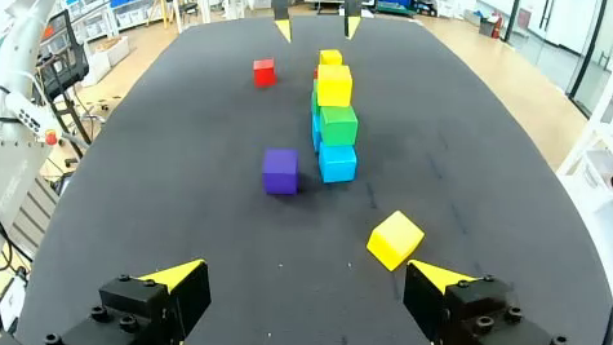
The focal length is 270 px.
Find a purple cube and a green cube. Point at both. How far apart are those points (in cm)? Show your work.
Purple cube: pixel (280, 164), depth: about 24.2 cm
Green cube: pixel (338, 120), depth: about 24.1 cm
Difference across the image: about 6.5 cm
Depth difference = 24.2 - 24.1 = 0.1 cm
Total distance = sqrt(difference across the image^2 + depth difference^2) = sqrt(6.5^2 + 0.1^2) = 6.5 cm
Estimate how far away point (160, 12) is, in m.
3.227
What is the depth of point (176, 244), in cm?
21.3
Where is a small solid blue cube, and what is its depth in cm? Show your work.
Location: (338, 159)
Opposite edges: (319, 163), (356, 163)
Size in the image = 356 - 319 = 37 px
Real size: about 3.5 cm
Depth = focal length * real size / size in the image = 270 * 3.5 / 37 = 25.5 cm
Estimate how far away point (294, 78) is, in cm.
41.4
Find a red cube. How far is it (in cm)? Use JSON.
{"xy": [263, 67], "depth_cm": 37.7}
